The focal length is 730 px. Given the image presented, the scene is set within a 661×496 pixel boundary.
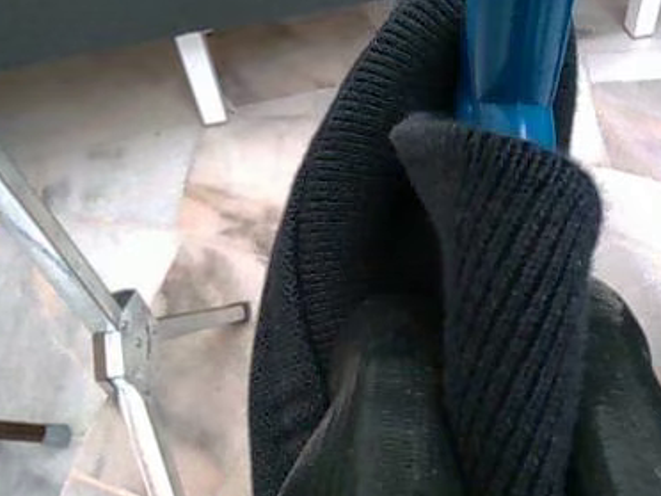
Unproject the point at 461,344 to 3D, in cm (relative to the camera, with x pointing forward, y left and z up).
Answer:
(6.0, -1.1, -0.8)

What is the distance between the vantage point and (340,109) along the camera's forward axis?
0.097m

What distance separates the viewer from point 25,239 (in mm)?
468

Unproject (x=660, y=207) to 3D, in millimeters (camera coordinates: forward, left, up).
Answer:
(920, -442, 55)

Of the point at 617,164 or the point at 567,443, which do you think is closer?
the point at 567,443

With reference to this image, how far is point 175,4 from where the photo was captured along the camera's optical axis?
34.69 inches

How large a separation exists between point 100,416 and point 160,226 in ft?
0.905

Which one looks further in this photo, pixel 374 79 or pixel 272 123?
pixel 272 123

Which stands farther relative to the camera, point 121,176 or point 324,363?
point 121,176

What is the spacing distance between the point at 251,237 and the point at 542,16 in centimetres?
91.5

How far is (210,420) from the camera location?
2.655 ft

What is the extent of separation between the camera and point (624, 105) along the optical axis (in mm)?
1048

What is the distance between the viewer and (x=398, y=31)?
91mm

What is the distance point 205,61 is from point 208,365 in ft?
1.417

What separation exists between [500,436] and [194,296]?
35.03 inches

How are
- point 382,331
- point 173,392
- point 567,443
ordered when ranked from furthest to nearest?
point 173,392
point 382,331
point 567,443

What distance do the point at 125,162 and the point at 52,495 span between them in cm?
48.9

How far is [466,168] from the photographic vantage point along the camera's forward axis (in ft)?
0.197

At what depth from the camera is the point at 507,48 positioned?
2.64 inches

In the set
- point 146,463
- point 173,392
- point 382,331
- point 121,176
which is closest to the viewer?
point 382,331

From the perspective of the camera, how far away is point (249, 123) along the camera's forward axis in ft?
3.637

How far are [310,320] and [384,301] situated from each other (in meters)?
0.014

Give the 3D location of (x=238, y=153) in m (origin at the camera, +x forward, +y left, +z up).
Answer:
(1.071, 0.128, 0.134)
